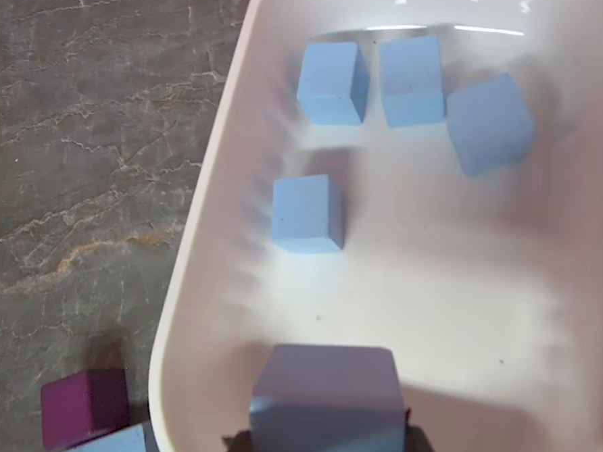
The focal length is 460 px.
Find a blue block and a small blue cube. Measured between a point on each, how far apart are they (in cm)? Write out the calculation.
Blue block: pixel (328, 419), depth ≈ 8.5 cm
Small blue cube: pixel (333, 72), depth ≈ 23.4 cm
Difference in the image plane ≈ 10.1 cm
Depth difference = 23.4 − 8.5 = 14.9 cm
Total distance = √(difference in the image plane² + depth difference²) = √(10.1² + 14.9²) = 18.0 cm
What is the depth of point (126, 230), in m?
0.283
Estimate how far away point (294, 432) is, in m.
0.086
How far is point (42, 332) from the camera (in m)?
0.279
